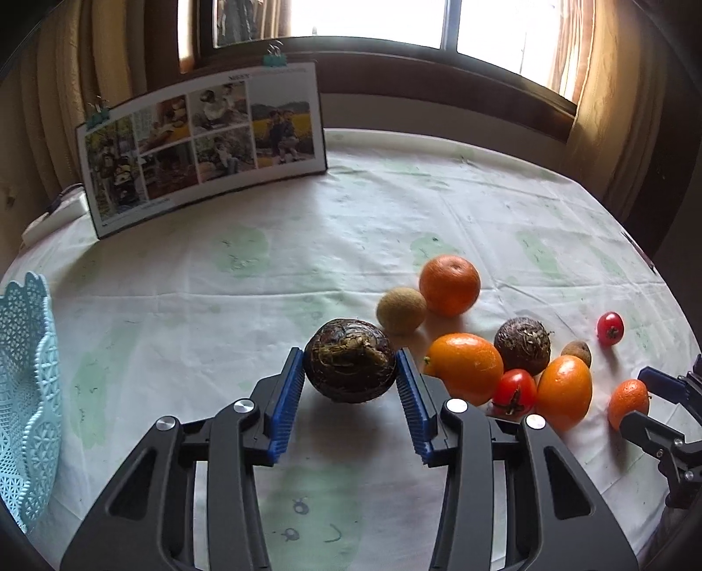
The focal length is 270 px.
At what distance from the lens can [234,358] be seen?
0.136 m

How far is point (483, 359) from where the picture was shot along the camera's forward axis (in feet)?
0.360

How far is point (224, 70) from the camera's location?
19.2 cm

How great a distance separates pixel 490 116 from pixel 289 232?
2.319 ft

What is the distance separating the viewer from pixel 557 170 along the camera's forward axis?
650 mm

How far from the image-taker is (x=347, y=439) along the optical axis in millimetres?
111

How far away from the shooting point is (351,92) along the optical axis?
20.85 inches

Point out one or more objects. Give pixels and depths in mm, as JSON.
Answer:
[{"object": "small tomato", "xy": [514, 392], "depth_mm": 106}, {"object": "mandarin", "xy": [449, 286], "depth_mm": 147}, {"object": "tablecloth", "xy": [220, 308], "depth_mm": 158}, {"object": "kiwi", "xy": [400, 310], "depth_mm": 143}, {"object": "big orange", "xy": [466, 367], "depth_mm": 109}, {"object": "dark brown fruit", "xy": [351, 367], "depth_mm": 104}]

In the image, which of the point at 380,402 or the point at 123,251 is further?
the point at 123,251

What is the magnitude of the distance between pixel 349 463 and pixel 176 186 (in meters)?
0.291

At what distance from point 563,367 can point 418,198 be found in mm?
211

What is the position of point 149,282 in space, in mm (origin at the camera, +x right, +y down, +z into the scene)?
(-155, -4, 169)

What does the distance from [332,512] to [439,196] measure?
28.7 centimetres

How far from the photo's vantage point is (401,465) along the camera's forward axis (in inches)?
4.04

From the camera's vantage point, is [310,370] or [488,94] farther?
[488,94]

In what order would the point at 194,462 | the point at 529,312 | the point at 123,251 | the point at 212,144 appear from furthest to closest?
1. the point at 212,144
2. the point at 123,251
3. the point at 529,312
4. the point at 194,462

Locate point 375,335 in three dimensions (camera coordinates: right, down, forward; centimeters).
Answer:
(1.2, 2.1, 11.5)

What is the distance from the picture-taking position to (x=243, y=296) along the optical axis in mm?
166
